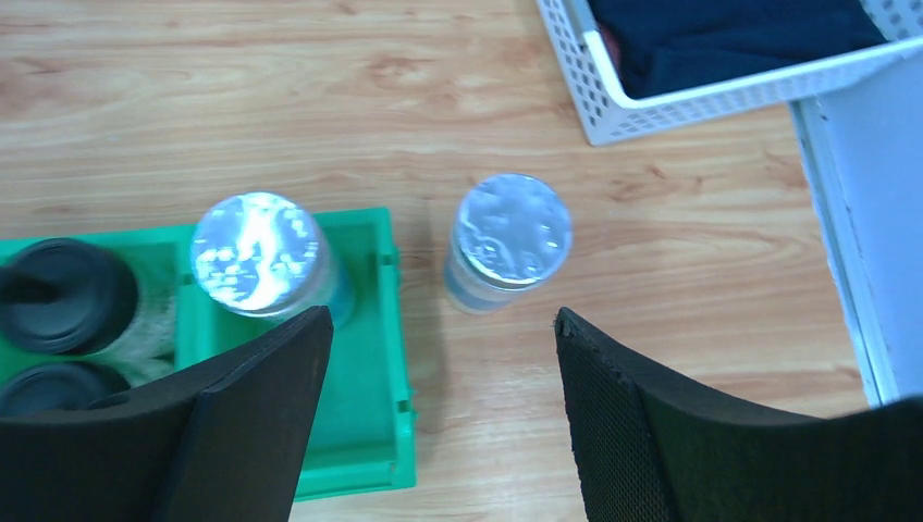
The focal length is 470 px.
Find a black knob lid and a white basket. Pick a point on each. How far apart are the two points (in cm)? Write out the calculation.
Black knob lid: pixel (72, 325), depth ≈ 23.8 cm
White basket: pixel (619, 119), depth ≈ 34.6 cm
Difference in the image plane ≈ 34.6 cm
Depth difference = 34.6 - 23.8 = 10.8 cm
Distance = sqrt(difference in the image plane^2 + depth difference^2) = sqrt(34.6^2 + 10.8^2) = 36.2 cm
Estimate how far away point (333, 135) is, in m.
0.391
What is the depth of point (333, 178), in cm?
38.3
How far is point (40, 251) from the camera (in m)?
0.243
